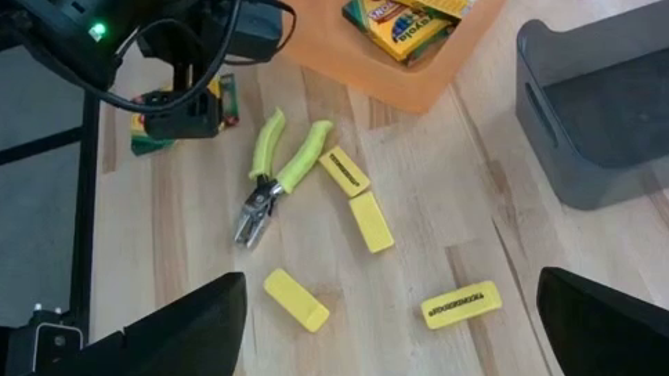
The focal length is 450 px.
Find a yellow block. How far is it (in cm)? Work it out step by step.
Position in the image: (474, 299)
Edges: (425, 316), (498, 292)
Span in the image = sqrt((498 - 425)^2 + (316 - 292)^2) = 77 px
Real span ≈ 5.7 cm
Distance from the camera = focal length * real span / span in the image = 450 * 5.7 / 77 = 33.3 cm
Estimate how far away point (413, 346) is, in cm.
33.8
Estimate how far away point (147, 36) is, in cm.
33.8
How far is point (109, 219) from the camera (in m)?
0.43
